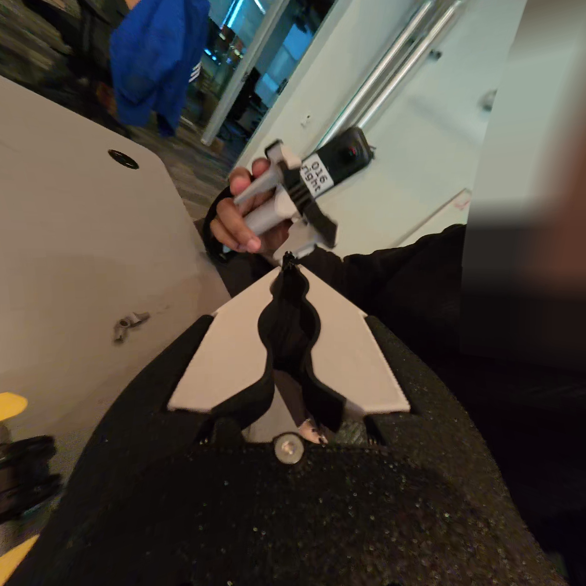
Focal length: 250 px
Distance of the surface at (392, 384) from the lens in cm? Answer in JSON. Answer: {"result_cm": 7.0}
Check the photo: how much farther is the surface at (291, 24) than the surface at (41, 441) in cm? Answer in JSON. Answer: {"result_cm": 331.5}
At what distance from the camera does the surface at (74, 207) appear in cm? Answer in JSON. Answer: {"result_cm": 21.3}
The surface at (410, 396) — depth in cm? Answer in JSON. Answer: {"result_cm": 6.7}
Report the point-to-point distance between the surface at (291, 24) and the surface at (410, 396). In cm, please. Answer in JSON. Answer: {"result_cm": 502.2}
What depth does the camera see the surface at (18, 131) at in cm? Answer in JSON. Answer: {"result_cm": 23.0}
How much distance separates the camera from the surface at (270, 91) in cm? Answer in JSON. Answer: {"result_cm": 395.5}
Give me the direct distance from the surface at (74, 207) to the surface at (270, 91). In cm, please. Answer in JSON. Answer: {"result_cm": 490.6}
